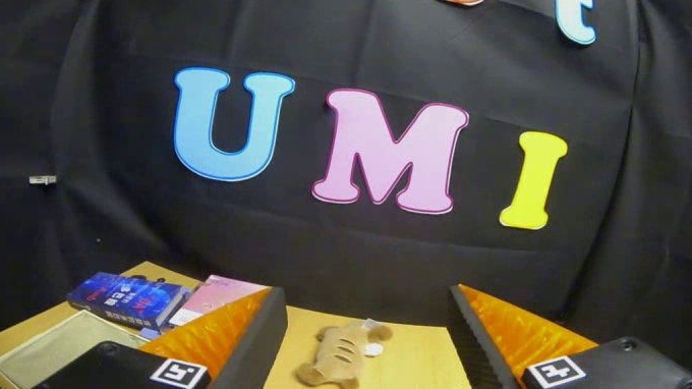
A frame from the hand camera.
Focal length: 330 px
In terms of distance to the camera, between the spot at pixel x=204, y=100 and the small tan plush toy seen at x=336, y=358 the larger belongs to the spot at pixel x=204, y=100.
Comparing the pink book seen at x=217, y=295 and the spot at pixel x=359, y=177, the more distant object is the spot at pixel x=359, y=177.
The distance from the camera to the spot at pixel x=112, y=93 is 33 in.
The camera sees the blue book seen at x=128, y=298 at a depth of 23 in.
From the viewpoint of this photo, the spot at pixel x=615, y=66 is 27 in away.
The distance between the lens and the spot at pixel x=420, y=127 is 31 in.
